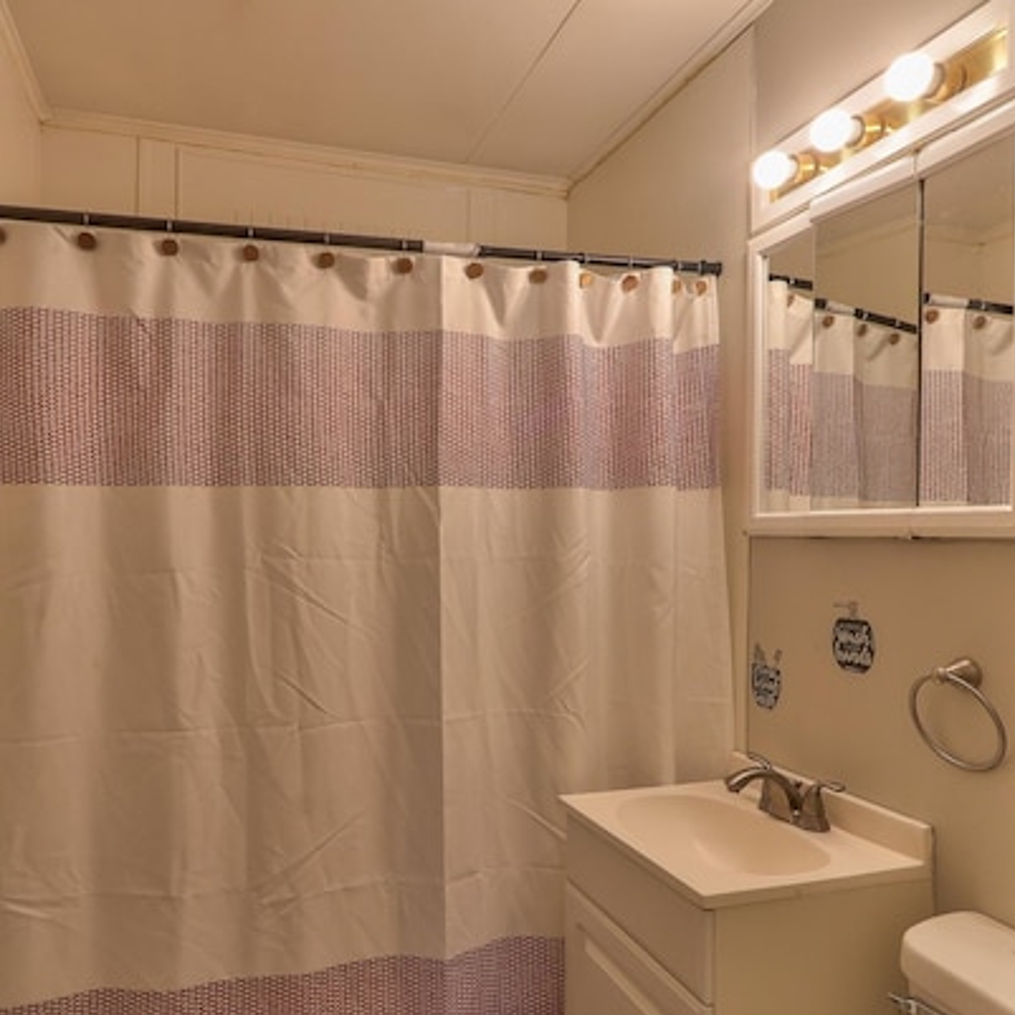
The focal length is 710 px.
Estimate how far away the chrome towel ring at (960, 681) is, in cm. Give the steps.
Edges: (936, 667), (982, 774)
Actual size: about 19.2 cm
Size in the image = sqrt((982 - 936)^2 + (774 - 667)^2) = 116 px
Depth = focal length * actual size / size in the image = 710 * 19.2 / 116 = 117.5 cm
